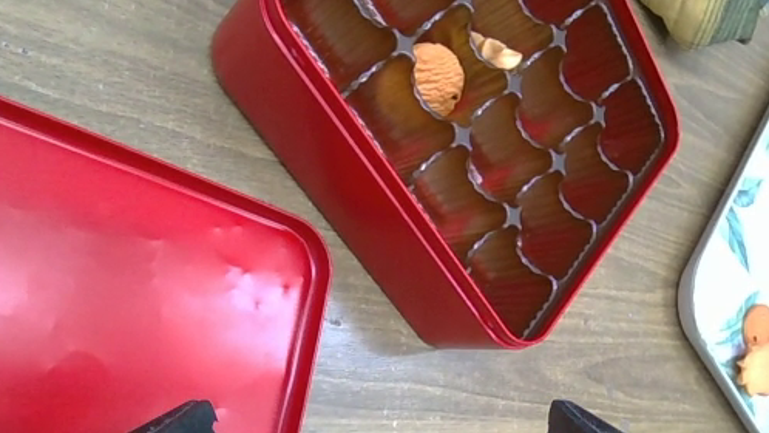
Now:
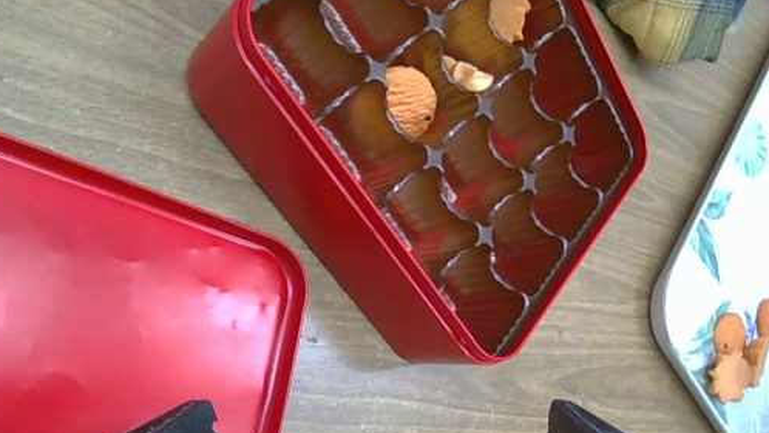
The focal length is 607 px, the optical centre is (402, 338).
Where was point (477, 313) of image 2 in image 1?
[504, 297]
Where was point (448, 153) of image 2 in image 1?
[475, 134]
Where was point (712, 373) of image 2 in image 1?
[741, 363]
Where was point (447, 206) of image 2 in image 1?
[474, 186]
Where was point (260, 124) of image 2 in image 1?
[285, 99]
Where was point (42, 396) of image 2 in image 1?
[64, 375]
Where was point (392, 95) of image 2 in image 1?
[420, 72]
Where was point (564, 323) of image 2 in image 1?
[589, 311]
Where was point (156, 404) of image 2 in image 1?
[178, 385]
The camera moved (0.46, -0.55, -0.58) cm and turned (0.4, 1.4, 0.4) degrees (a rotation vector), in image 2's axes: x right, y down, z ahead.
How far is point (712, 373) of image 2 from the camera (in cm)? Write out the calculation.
Match in image 1: (741, 363)
Lens distortion: small
Without the rotation = (741, 363) rotated by (-0.4, -1.4, -0.4) degrees = (722, 365)
Parallax in x = 722 - 712 = 10 px
Pixels from centre = 722 - 402 = 320 px
Depth = (focal length × move right - pixels from centre × move ahead) / parallax = (607 × 0.46 - 320 × (-0.58)) / 10 = (279.22 - (-185.6)) / 10 = 464.82 / 10 = 46.5 cm
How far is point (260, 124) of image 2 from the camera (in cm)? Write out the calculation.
Match in image 1: (285, 99)
Lens distortion: small
Without the rotation = (285, 99) rotated by (-0.4, -1.4, -0.4) degrees = (268, 104)
Parallax in y = 104 - 124 = -20 px
Pixels from centre = 104 - 338 = -234 px
Depth = (focal length × move down - pixels from centre × move ahead) / parallax = (607 × (-0.55) - (-234) × (-0.58)) / (-20) = (-333.85 - 135.72) / (-20) = -469.57 / (-20) = 23.5 cm
